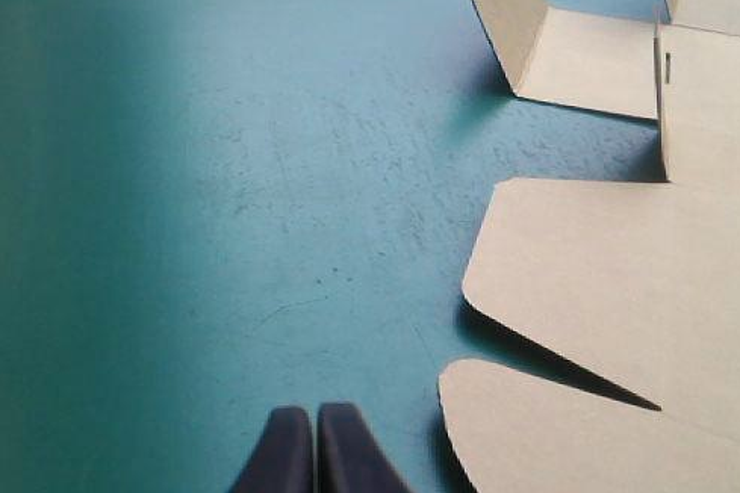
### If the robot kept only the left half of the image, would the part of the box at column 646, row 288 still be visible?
No

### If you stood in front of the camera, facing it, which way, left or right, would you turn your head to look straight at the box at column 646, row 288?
Left

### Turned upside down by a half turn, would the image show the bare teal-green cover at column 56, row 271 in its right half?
Yes

